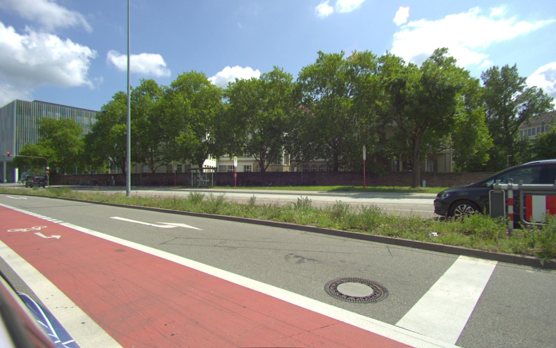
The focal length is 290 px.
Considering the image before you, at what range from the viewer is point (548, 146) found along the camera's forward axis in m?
47.0

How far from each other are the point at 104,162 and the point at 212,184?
33.2 meters

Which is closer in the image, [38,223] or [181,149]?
[38,223]

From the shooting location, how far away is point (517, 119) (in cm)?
5256

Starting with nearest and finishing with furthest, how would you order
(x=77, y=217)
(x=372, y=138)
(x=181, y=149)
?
(x=77, y=217) < (x=181, y=149) < (x=372, y=138)

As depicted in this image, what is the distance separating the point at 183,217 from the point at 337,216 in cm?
525

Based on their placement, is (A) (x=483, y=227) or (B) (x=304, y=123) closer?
(A) (x=483, y=227)

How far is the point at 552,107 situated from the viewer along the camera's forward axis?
162 feet

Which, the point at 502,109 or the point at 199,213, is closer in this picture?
the point at 199,213

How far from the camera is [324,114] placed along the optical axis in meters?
35.3

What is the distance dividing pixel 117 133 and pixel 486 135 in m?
51.2

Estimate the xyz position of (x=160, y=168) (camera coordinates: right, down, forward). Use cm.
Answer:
(-2427, -105, 6191)

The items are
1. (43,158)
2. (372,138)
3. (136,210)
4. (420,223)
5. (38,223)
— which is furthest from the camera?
(43,158)

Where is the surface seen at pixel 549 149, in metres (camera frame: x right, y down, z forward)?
(44.61, -3.72, 46.75)

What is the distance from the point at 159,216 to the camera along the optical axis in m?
10.2

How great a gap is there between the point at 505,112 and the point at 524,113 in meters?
3.09

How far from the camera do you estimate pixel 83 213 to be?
1164 centimetres

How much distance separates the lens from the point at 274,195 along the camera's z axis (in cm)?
2444

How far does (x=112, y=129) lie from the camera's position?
1721 inches

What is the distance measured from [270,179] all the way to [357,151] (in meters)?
13.7

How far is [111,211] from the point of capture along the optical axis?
40.1ft

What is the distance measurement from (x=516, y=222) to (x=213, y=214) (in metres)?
7.90

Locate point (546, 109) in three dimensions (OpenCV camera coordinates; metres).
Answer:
(45.87, -10.39, 48.66)
